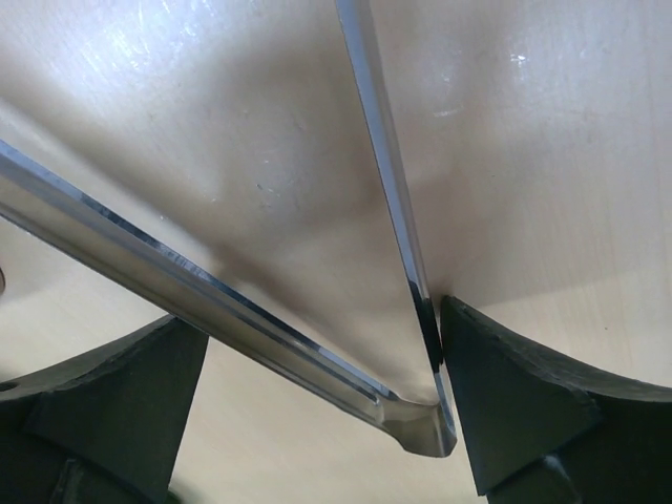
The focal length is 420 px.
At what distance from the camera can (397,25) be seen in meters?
0.092

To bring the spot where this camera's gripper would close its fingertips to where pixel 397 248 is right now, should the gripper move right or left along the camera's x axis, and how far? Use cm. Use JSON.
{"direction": "right", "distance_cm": 2.4}

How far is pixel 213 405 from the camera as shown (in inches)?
7.91

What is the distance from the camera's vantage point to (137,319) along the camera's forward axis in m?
0.163

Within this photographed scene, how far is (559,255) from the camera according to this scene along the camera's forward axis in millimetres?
130

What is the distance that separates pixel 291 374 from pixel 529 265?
88mm

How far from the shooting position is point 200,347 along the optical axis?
0.138 meters

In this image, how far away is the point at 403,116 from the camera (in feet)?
0.345

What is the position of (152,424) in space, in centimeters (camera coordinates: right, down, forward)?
(-4.6, 4.2, 10.3)

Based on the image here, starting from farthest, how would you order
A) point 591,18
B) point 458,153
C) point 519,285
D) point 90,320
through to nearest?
1. point 90,320
2. point 519,285
3. point 458,153
4. point 591,18

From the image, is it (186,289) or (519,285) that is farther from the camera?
(519,285)

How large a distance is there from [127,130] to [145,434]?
7.9 cm

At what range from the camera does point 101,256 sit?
10.6 cm

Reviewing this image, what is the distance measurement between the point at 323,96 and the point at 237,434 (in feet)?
0.598

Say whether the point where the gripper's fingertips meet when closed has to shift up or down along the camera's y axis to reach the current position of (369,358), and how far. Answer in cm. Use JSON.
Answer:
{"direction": "down", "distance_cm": 2.3}

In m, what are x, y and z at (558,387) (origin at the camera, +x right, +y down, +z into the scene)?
(0.038, 0.023, 0.070)

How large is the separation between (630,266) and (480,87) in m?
0.080

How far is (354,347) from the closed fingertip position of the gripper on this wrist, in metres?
0.026

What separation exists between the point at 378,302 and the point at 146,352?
0.254ft

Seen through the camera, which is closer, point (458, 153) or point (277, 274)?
point (458, 153)

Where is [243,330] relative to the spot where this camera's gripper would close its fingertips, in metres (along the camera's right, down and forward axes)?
(-0.025, 0.004, -0.018)

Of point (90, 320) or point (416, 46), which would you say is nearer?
point (416, 46)

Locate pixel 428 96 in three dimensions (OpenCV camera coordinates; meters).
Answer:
(0.022, -0.039, 0.102)

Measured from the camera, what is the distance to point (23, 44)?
0.100 meters

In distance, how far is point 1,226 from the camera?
13.6 cm

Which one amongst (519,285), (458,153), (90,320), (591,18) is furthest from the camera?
(90,320)

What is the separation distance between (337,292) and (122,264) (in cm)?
6.9
